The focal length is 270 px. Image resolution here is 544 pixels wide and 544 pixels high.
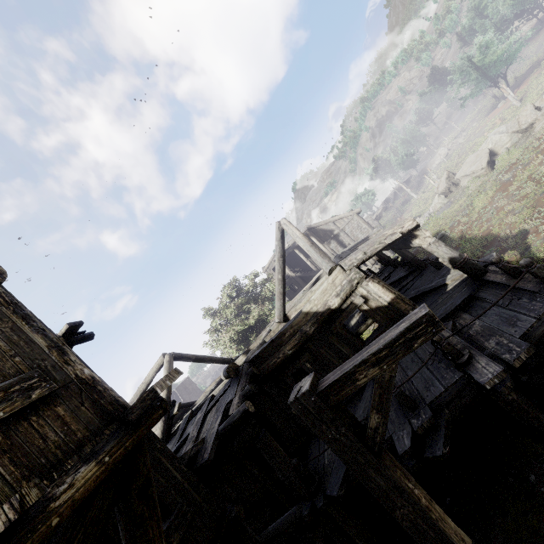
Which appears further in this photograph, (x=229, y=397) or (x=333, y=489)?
(x=229, y=397)

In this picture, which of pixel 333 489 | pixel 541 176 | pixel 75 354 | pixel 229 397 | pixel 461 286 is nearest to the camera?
pixel 75 354

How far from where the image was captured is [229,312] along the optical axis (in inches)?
998

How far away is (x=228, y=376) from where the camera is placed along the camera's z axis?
8945mm

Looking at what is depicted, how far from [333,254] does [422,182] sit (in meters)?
41.9

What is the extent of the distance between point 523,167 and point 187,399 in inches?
2236

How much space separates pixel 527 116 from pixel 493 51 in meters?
30.0

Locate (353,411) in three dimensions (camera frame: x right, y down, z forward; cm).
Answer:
(235, 404, 786)

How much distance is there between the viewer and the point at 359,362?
237 cm

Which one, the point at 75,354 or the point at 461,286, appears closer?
the point at 75,354

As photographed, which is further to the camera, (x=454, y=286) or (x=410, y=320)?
(x=454, y=286)

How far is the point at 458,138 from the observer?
54875 mm

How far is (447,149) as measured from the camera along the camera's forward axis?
5538cm

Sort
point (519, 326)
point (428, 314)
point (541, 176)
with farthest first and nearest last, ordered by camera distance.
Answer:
1. point (541, 176)
2. point (519, 326)
3. point (428, 314)

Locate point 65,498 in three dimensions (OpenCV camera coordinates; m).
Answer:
(-1.67, 1.83, 2.20)

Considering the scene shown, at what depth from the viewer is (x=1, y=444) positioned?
2281 mm

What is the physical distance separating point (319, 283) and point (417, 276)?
184 inches

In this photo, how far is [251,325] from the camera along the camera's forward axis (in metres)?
25.0

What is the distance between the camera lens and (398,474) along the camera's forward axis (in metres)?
2.53

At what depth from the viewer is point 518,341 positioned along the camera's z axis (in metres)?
5.29

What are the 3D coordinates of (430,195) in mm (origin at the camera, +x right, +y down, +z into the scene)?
(22365, -10733, 38375)

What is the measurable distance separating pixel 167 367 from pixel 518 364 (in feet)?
43.8

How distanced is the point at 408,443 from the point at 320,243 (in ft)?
84.1
